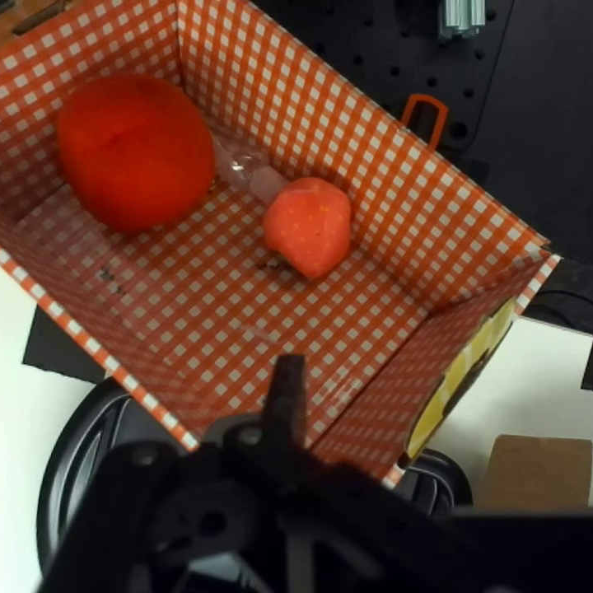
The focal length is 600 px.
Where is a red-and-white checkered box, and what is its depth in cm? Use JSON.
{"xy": [232, 329], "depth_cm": 34.2}
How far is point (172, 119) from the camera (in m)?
0.298
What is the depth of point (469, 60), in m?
0.402
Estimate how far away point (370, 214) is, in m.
0.345
